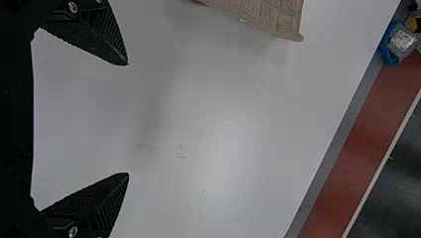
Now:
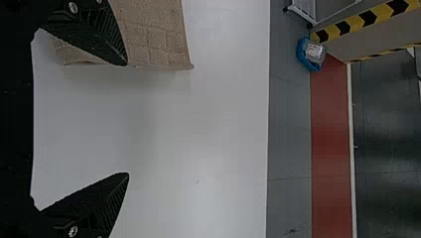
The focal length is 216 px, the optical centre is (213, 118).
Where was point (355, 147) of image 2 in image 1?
[390, 158]
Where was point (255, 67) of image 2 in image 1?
[357, 55]
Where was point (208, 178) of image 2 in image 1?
[264, 158]
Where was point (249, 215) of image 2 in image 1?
[285, 203]
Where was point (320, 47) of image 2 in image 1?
[412, 38]
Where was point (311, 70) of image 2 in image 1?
[385, 63]
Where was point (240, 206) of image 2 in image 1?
[281, 193]
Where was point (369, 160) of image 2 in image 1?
[398, 175]
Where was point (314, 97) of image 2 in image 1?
[373, 93]
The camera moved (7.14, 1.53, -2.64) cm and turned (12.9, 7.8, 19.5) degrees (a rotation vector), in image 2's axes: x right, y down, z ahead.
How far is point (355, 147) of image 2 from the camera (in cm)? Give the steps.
In image 1: (390, 158)
Lens distortion: small
Corrected for the turn = (390, 158) rotated by (-12.9, -7.8, -19.5) degrees = (362, 149)
Shift in x = 362 − 355 = 7 px, too small to triangulate
Depth by eye ≈ 265.0 cm
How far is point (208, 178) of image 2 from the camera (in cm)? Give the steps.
In image 1: (264, 158)
Lens distortion: small
Corrected for the turn = (264, 158) rotated by (-12.9, -7.8, -19.5) degrees = (255, 193)
Shift in x = 255 − 208 = 47 px
Pixels from centre = 255 − 213 = 42 px
Depth = (focal length × move right − pixels from centre × move ahead) ÷ shift = (216 × 7.14 − 42 × (-2.64)) ÷ 47 = (1542.24 − (-110.88)) ÷ 47 = 1653.12 ÷ 47 = 35.2 cm
